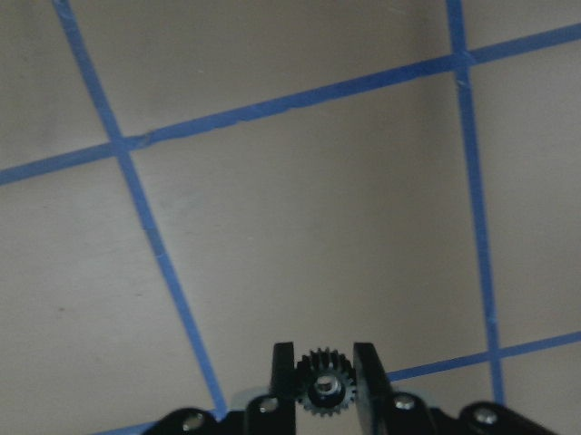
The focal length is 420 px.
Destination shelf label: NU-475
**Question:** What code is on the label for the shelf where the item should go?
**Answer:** NU-475

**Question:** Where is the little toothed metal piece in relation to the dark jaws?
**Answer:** between the jaws

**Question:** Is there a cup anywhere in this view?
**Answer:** no

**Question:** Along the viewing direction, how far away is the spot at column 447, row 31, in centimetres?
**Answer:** 27 cm

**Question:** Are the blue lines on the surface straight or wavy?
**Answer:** straight

